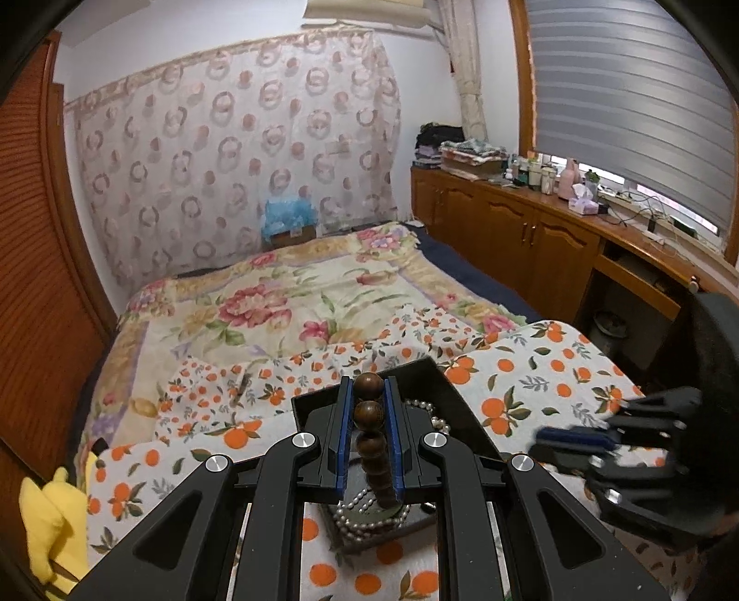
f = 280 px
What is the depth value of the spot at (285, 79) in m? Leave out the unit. 1.30
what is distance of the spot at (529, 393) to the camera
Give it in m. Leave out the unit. 0.27
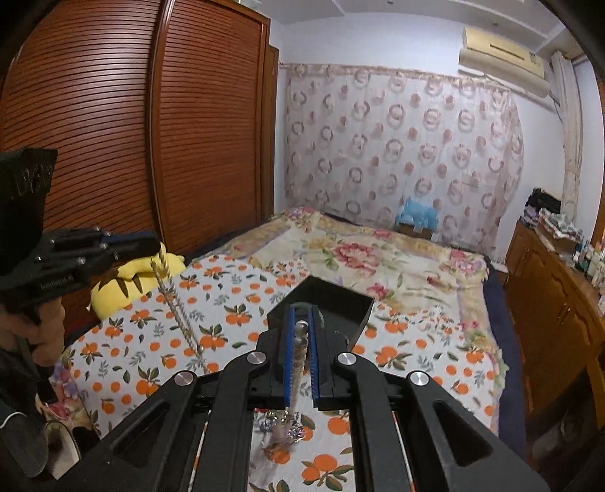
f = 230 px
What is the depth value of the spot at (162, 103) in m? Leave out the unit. 0.67
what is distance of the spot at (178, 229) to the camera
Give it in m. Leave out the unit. 0.98
